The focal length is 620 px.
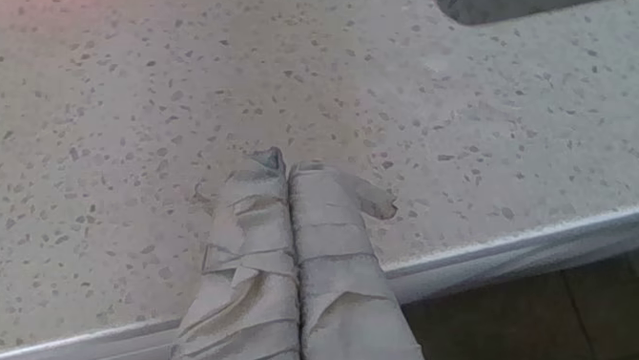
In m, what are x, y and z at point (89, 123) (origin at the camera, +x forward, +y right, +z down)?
(0.267, -0.102, -0.025)

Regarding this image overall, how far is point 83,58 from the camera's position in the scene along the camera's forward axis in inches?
10.82

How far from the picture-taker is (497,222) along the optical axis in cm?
27.6

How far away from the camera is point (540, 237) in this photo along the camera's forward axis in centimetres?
27.8

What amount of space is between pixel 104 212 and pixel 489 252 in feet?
0.54

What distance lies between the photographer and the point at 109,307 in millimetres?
247

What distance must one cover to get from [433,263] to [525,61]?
0.334ft

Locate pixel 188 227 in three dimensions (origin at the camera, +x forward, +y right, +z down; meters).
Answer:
(0.259, -0.055, 0.020)

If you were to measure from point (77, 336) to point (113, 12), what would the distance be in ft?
0.49

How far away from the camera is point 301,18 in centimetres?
29.2

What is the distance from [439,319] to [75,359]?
1043 millimetres

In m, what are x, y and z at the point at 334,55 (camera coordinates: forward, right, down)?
(0.288, 0.006, -0.056)

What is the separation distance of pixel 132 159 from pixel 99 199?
0.88 inches

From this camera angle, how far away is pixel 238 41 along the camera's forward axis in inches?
11.25

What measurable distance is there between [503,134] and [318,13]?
99mm

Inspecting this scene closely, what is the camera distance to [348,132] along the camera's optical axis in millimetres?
279

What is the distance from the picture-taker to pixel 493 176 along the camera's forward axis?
281 millimetres

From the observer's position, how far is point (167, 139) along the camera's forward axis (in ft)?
0.88
